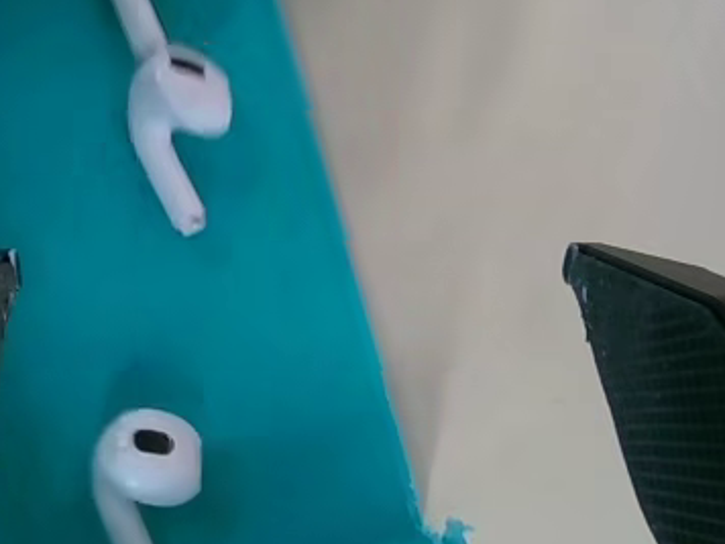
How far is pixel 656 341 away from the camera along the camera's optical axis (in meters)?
0.088

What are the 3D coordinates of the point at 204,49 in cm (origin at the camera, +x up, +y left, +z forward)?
(5.3, 3.8, 18.7)

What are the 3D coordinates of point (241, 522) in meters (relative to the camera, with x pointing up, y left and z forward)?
(-0.056, 0.027, 0.183)

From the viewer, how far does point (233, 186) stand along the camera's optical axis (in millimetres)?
188

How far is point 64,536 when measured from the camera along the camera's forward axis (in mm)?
169

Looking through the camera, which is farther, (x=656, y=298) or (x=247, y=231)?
(x=247, y=231)

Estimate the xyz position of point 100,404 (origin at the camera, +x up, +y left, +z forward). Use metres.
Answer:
(-0.029, 0.058, 0.174)

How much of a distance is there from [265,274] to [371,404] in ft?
0.130

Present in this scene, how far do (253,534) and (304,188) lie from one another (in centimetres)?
8.0

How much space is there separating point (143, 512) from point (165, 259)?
2.19 inches

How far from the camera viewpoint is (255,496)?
0.605 ft

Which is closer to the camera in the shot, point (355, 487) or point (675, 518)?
point (675, 518)

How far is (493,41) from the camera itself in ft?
0.701

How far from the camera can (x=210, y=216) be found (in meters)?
0.186

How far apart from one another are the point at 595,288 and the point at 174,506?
11.3cm

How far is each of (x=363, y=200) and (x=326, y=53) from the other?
0.124 feet

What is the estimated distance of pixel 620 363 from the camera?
9.7 cm

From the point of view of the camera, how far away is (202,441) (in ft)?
0.596

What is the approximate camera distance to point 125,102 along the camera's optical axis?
18.2cm

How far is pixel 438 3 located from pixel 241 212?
0.253 feet
